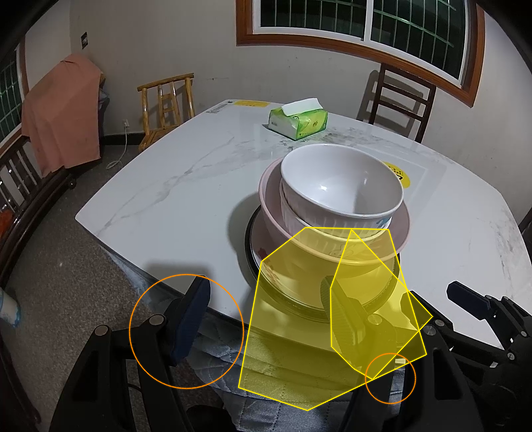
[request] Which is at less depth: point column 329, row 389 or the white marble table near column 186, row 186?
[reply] point column 329, row 389
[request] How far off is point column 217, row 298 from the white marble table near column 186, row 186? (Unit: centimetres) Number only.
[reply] 21.8
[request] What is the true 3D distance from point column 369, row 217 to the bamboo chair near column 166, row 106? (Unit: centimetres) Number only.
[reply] 160.8
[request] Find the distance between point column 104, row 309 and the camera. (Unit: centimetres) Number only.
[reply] 70.6
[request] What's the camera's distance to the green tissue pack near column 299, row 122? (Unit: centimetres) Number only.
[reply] 42.7
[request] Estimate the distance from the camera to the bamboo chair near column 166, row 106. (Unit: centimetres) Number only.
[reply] 120.9
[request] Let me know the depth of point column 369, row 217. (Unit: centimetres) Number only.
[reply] 13.1
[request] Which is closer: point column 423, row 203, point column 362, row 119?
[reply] point column 423, row 203
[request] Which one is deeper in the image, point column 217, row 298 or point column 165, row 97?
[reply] point column 165, row 97
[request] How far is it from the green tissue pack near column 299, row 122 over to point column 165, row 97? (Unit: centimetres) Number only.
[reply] 117.4
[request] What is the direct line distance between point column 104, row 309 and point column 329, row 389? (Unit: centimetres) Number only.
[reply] 102.9
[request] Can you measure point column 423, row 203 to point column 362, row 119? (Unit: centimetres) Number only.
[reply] 97.6
